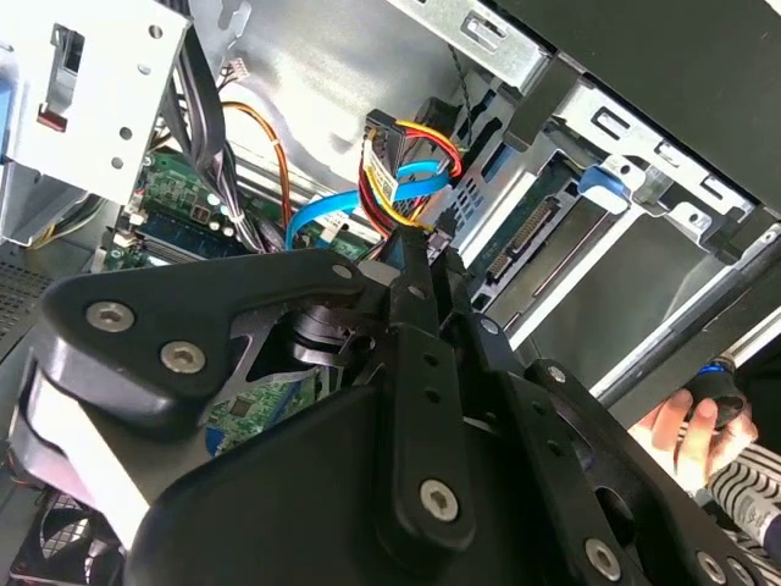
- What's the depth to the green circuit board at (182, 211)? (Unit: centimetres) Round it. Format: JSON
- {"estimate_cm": 30}
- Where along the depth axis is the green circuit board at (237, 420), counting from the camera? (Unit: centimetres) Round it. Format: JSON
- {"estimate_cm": 42}
